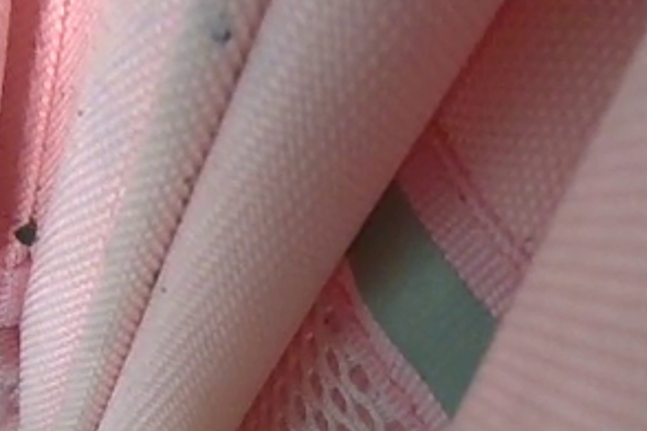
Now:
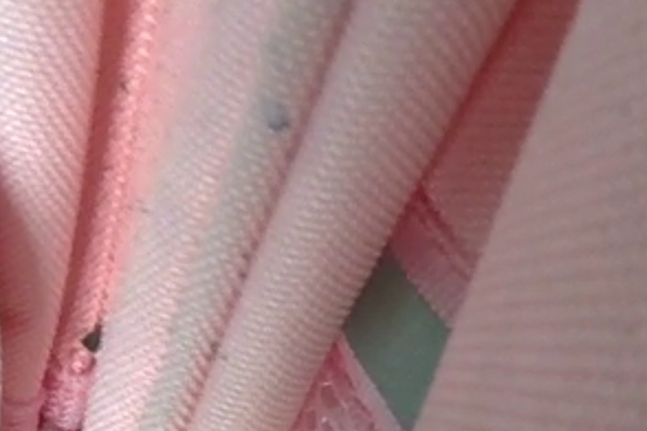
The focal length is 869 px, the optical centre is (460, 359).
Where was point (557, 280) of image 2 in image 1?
moved
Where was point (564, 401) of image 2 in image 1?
moved
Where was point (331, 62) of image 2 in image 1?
moved
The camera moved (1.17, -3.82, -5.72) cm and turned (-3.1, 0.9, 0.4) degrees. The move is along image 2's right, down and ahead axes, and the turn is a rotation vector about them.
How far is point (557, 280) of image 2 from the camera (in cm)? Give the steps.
Same point in image 1: it moved, so can't triangulate
Depth by eye ≈ 5.9 cm
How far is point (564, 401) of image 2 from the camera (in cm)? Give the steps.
Same point in image 1: it moved, so can't triangulate
Depth by eye ≈ 5.7 cm
